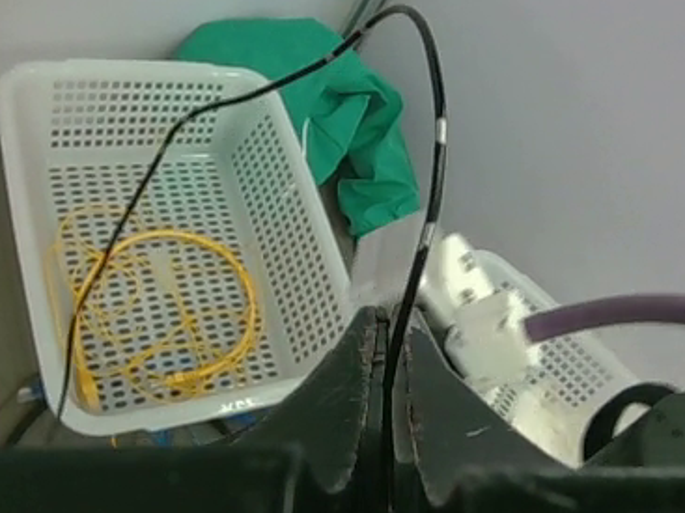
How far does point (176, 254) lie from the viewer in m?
0.737

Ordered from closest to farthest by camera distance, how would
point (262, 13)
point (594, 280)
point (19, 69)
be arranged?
point (19, 69) → point (594, 280) → point (262, 13)

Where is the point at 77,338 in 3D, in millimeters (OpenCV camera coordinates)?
(-231, 71, 654)

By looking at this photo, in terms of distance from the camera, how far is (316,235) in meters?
0.699

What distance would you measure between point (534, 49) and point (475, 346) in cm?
70.2

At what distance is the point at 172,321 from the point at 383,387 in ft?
2.038

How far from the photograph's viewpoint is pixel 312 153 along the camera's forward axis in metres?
0.823

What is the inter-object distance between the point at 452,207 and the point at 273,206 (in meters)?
0.306

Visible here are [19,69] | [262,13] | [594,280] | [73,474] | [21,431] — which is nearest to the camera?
[73,474]

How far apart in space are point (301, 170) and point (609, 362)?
1.328ft

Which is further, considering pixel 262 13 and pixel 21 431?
pixel 262 13

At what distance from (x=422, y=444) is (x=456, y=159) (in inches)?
34.87

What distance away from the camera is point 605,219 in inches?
31.61

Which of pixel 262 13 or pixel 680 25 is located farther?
pixel 262 13

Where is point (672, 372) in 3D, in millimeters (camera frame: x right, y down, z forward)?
(362, 127, 781)

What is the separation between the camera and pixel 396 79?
98.5 cm

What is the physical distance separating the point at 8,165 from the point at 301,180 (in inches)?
10.14

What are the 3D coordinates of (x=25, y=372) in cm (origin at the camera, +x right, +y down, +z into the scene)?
(-26.7, 9.7, 63.3)

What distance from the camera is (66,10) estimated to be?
0.729m

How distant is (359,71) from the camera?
85.0 cm

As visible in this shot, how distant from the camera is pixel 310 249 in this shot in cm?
70.3

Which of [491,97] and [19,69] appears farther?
[491,97]

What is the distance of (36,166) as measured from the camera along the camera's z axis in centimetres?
71.1
